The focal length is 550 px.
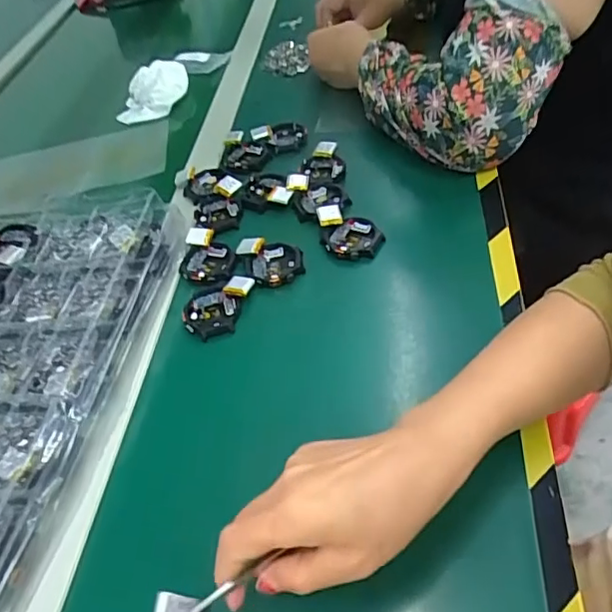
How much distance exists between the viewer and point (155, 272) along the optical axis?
0.502m

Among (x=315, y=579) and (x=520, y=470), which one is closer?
(x=315, y=579)

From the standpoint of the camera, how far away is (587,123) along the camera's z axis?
24.17 inches

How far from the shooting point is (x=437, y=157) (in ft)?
1.830

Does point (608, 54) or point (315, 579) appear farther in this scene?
point (608, 54)

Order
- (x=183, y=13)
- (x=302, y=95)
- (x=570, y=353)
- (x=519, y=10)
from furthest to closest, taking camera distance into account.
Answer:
(x=183, y=13)
(x=302, y=95)
(x=519, y=10)
(x=570, y=353)

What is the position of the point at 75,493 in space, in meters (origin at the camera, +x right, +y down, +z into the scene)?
(-0.162, 0.132, 0.389)

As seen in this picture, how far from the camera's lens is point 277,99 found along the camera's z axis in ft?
2.407

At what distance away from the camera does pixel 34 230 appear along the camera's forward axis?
0.540 metres

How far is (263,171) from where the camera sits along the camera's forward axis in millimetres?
602

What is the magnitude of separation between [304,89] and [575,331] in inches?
20.13

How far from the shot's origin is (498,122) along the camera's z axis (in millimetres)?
506

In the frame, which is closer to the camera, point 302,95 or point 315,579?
point 315,579

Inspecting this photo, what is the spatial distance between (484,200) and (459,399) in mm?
296

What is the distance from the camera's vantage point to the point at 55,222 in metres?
0.550

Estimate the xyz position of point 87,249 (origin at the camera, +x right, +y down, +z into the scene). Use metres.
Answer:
(-0.202, -0.052, 0.514)

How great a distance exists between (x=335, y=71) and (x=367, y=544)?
556 millimetres

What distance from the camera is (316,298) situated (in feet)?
1.590

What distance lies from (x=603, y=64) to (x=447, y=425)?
449 millimetres

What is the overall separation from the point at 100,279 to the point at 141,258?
0.039 meters

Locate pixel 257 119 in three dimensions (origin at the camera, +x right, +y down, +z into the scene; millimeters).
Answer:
(-67, -256, 768)

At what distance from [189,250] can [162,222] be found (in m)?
0.037

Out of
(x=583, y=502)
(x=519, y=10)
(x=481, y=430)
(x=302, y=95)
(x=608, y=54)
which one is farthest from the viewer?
(x=583, y=502)
